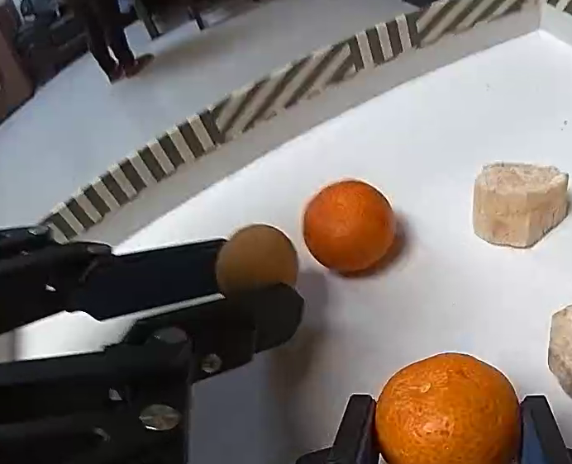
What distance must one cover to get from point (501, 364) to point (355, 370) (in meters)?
0.044

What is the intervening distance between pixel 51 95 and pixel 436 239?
4001 mm

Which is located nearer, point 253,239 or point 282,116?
point 253,239

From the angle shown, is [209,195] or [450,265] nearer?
[450,265]

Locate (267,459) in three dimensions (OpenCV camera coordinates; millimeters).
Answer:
(-8, 67, 142)

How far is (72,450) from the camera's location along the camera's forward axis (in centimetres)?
7.8

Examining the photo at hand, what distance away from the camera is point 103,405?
9.4 centimetres

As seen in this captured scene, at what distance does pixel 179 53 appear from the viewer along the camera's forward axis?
110.48 inches

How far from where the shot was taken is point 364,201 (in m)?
0.162

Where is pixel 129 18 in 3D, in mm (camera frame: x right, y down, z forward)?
(-1402, -1749, 3878)

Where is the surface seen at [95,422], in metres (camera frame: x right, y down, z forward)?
(-0.036, 0.032, 0.084)

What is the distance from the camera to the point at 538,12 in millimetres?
228

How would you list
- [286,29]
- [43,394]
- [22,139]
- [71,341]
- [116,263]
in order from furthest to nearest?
[22,139]
[286,29]
[71,341]
[116,263]
[43,394]

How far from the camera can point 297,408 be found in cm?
15.0

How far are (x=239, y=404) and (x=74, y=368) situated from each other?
0.075 meters

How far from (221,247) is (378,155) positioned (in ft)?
0.272

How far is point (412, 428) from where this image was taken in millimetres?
98

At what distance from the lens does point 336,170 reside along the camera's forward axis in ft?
0.696

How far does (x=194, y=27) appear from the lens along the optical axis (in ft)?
10.081

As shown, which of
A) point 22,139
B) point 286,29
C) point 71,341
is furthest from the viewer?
point 22,139

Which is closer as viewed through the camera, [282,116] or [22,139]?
[282,116]

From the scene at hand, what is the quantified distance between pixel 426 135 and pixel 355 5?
2.433 metres

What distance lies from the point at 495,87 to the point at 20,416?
0.220m
